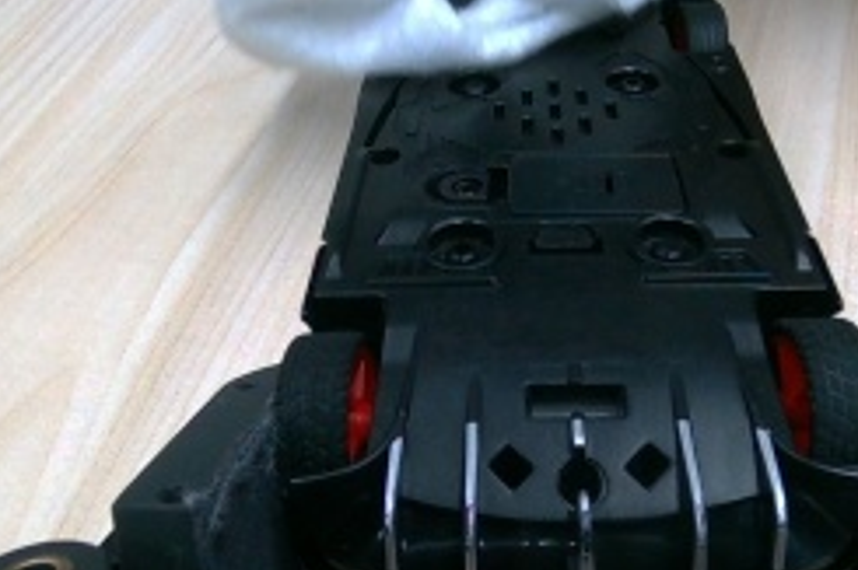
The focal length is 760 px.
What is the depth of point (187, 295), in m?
0.15
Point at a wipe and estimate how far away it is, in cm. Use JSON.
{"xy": [334, 5], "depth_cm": 12.7}
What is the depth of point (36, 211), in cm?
17.0
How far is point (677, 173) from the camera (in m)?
0.10
